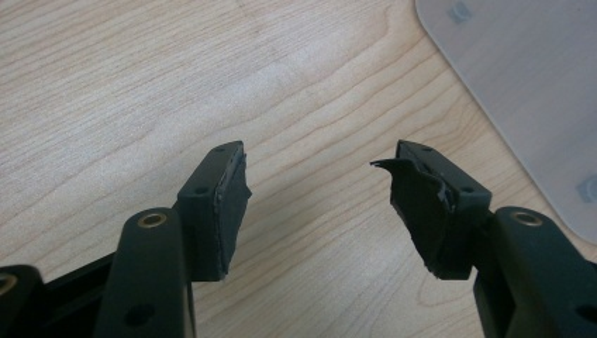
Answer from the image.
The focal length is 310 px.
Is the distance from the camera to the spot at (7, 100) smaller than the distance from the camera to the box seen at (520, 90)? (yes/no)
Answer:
yes
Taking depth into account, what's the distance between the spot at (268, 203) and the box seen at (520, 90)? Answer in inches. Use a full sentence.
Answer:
Going straight from the spot at (268, 203) to the box seen at (520, 90) covers 6.0 in.
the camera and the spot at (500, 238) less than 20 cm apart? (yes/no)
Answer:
yes
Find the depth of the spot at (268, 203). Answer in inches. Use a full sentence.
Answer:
The spot at (268, 203) is at a depth of 5.3 in.
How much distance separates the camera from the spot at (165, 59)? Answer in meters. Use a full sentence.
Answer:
The spot at (165, 59) appears at a camera distance of 0.140 m.
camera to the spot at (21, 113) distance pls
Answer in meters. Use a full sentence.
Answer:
Measured from the camera, the spot at (21, 113) is 0.126 m away.
